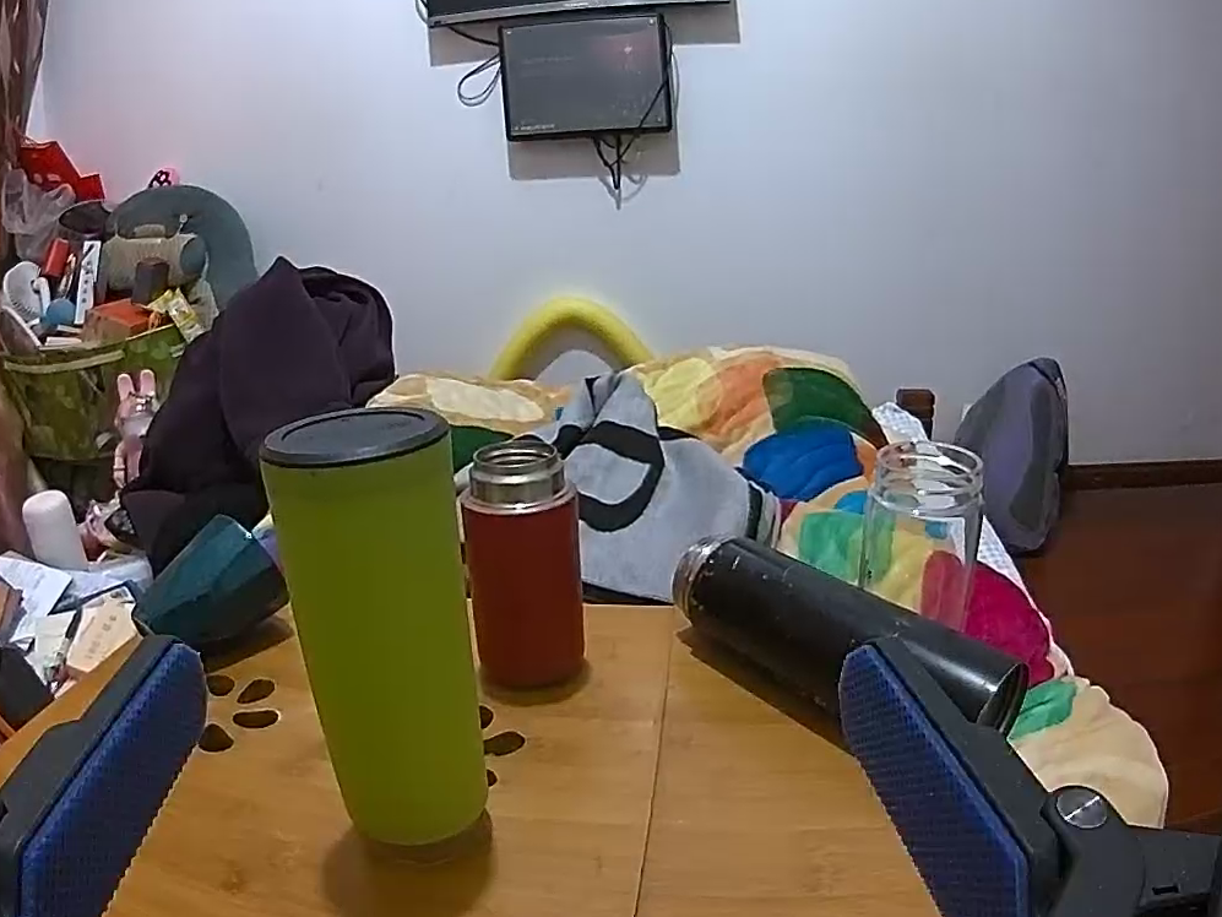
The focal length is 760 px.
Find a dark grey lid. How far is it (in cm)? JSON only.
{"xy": [394, 430], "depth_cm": 24.8}
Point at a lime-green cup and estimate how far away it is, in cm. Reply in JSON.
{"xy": [359, 486], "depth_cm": 22.7}
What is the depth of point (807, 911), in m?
0.23
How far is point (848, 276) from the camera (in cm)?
174.2
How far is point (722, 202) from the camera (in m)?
1.75
